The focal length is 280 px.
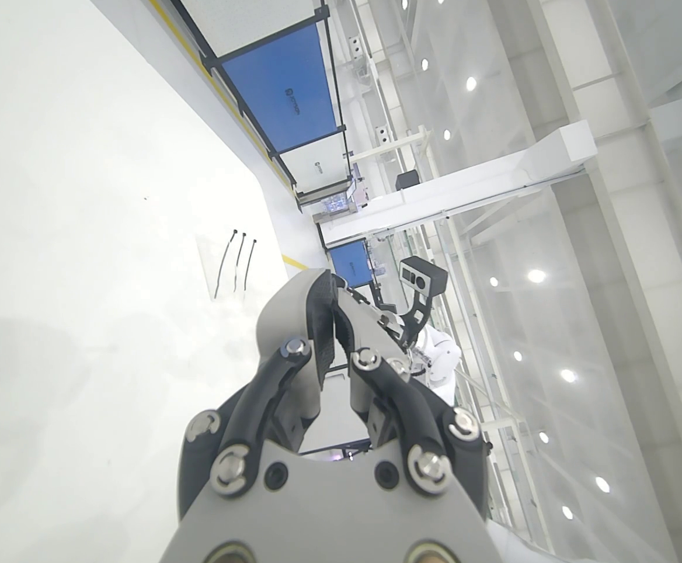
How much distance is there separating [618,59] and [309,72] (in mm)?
2591

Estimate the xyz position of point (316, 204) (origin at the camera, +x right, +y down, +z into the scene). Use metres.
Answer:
(-0.380, -1.206, 4.147)

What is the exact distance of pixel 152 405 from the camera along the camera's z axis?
8.40 inches

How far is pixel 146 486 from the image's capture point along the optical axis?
18.7 centimetres

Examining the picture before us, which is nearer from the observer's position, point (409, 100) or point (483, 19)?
point (483, 19)

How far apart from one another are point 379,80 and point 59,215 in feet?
20.40

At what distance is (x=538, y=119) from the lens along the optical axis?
2901 mm

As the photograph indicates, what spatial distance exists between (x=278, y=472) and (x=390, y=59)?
252.02 inches

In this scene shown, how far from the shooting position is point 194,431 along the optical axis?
0.230 ft

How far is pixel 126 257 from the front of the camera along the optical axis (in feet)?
0.76

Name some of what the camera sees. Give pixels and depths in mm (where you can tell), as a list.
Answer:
- faint clear sheet (205,254)
- zip ties (237,260)
- worktop (80,196): 202 mm

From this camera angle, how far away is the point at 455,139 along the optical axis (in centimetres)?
421.4

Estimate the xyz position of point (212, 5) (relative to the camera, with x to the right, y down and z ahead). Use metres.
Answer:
(-0.747, -1.604, 1.508)

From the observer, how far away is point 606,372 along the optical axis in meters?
2.88

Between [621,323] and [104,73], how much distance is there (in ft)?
12.92

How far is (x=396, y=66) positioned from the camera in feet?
16.16

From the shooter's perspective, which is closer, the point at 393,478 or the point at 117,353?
the point at 393,478

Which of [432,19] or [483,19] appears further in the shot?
[432,19]
